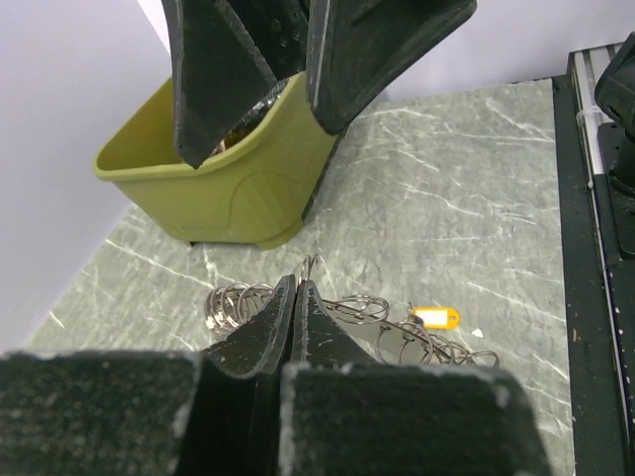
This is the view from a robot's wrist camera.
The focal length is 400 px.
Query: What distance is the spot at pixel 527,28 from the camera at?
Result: About 59.1 cm.
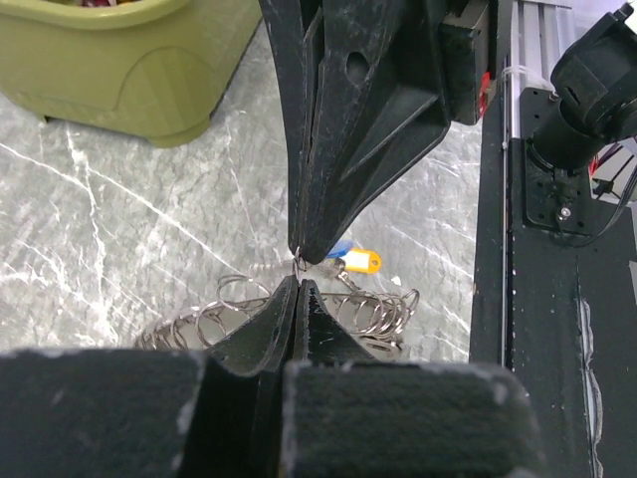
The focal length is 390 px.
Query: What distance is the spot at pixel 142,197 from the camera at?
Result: About 40.0 cm.
